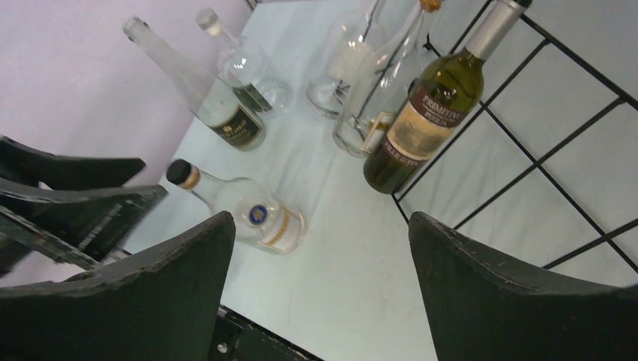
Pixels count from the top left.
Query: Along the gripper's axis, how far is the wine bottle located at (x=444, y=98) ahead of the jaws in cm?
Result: Roughly 22.1 cm.
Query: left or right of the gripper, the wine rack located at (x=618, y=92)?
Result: Right.
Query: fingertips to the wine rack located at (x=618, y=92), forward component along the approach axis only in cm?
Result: Roughly 14.0 cm.
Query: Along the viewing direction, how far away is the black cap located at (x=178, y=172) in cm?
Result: Roughly 34.7 cm.
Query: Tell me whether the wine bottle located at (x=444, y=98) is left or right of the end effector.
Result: Right.
